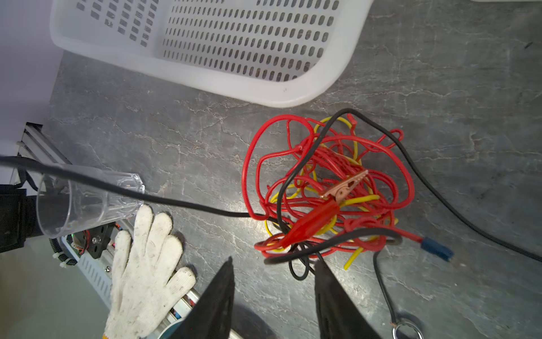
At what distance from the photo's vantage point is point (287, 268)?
206 mm

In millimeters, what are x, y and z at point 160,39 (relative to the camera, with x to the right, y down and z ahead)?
(-177, -179, 295)

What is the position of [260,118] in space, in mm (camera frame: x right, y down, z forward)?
(-16, -50, 229)

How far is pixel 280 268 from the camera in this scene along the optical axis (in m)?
0.209

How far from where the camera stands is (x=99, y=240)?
0.319 meters

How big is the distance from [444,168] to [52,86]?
0.732m

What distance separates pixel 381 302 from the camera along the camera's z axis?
17.2 cm

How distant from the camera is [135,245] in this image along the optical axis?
11.43 inches

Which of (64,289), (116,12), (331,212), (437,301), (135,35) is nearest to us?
(331,212)

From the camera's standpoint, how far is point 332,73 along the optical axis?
0.316 ft

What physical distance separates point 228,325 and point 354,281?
0.457ft

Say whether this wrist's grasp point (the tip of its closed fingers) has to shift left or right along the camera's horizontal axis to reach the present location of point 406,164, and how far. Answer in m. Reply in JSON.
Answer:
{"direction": "right", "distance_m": 0.120}

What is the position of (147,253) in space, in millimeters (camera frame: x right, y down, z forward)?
(-185, 125, 279)

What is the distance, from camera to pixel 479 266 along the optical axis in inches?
5.88

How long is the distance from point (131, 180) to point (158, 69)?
212 millimetres

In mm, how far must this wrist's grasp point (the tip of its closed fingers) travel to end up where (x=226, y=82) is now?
106

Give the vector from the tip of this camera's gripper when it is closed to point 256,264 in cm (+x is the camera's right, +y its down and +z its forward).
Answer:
(-1.9, 6.0, 12.5)

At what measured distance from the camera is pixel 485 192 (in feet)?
0.493

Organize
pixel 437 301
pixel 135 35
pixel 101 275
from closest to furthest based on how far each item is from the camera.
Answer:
pixel 437 301 → pixel 135 35 → pixel 101 275

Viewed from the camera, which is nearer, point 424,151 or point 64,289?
point 424,151

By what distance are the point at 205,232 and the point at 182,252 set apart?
49mm

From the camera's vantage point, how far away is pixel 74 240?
338mm

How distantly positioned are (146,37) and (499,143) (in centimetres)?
42.9

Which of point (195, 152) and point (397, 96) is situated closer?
point (397, 96)

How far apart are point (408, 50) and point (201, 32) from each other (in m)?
0.252

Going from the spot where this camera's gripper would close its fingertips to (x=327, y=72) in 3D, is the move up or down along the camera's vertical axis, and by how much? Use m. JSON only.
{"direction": "up", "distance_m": 0.094}

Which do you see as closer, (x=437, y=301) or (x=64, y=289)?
(x=437, y=301)
